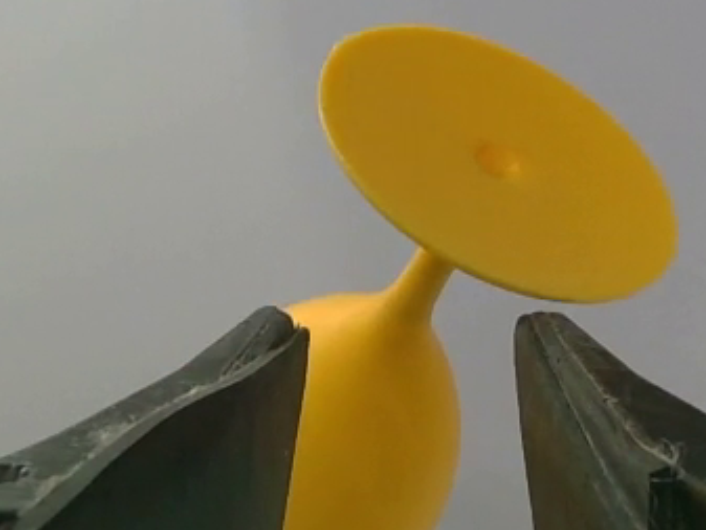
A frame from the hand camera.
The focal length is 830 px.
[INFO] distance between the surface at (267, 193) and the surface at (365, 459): 440 mm
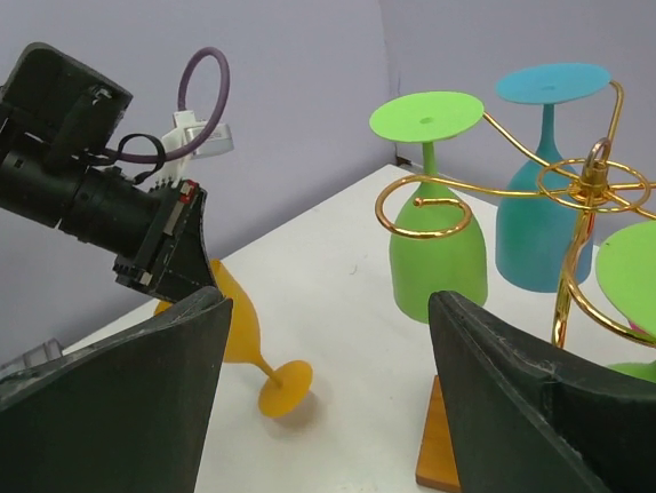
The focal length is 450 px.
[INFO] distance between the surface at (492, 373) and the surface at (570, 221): 297 mm
